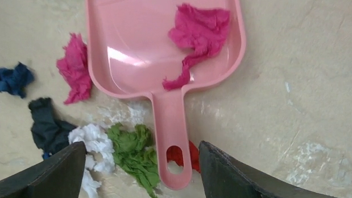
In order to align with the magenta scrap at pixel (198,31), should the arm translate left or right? right
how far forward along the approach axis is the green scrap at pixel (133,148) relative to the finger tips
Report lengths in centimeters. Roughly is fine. 5 cm
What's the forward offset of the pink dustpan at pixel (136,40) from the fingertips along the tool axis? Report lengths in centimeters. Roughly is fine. 14 cm
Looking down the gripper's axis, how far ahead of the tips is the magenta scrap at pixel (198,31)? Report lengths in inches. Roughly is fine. 5 in
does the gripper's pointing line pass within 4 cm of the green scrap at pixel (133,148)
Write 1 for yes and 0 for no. 0
